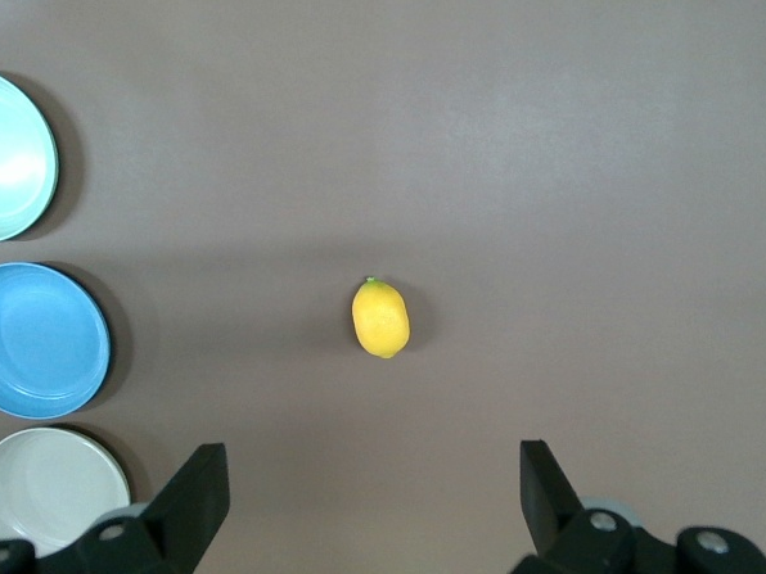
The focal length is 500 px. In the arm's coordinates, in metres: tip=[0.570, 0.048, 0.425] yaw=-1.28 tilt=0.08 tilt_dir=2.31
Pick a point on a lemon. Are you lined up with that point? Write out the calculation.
Lemon: at (381, 316)
Spot straight below the gripper: (421, 264)
Gap right in the picture ≈ -0.041 m
Gap up in the picture ≈ -0.047 m
Picture right, in the arm's axes = (cos(yaw), sin(yaw)) = (cos(-1.28), sin(-1.28)) = (0.287, -0.958)
Picture up, in the arm's axes = (-sin(yaw), cos(yaw)) = (0.958, 0.287)
Move = gap right * picture right + gap up * picture up = -0.041 * (0.287, -0.958) + (-0.047) * (0.958, 0.287) = (-0.057, 0.026) m
Goal = tip + move = (0.570, 0.048) + (-0.057, 0.026) = (0.513, 0.074) m
Length of the move = sqrt((-0.057)^2 + 0.026^2) = 0.063 m
Lined up (within 0.02 m)? 0.063 >= 0.02, so no
